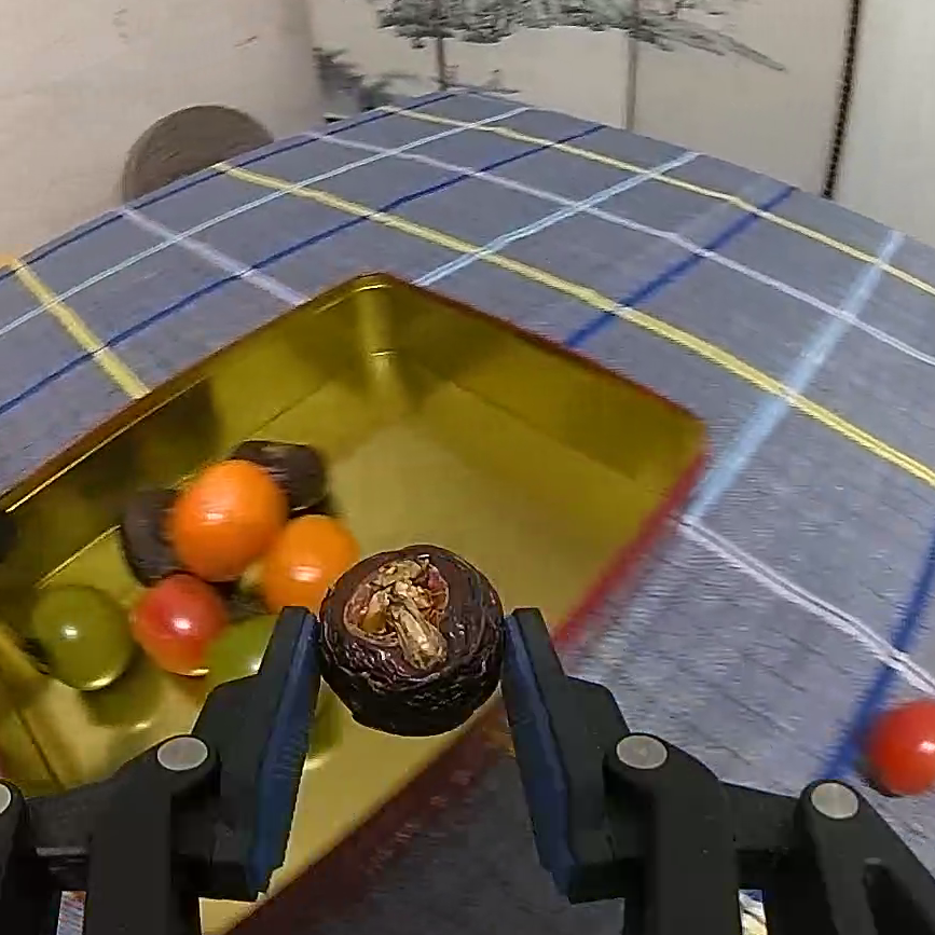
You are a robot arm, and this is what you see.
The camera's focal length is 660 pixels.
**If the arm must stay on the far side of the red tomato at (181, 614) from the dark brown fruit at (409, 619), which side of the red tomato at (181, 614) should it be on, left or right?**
left

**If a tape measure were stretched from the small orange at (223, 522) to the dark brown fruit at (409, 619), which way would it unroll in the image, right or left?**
right

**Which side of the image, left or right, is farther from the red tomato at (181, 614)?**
right

